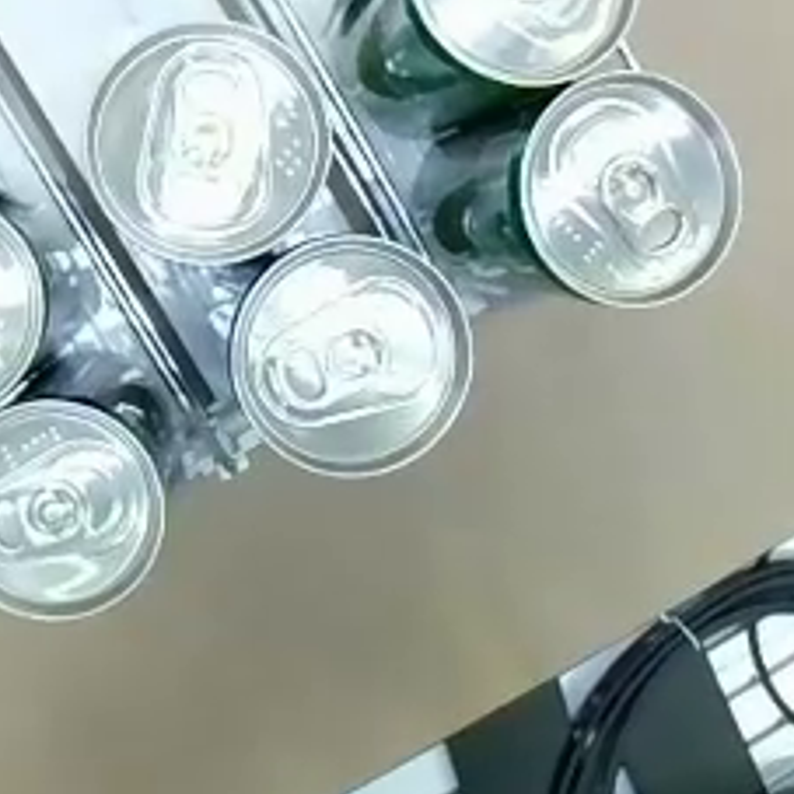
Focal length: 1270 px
A grasp on the can at x=208, y=127 requires a jaw opening of about 2.0 in.
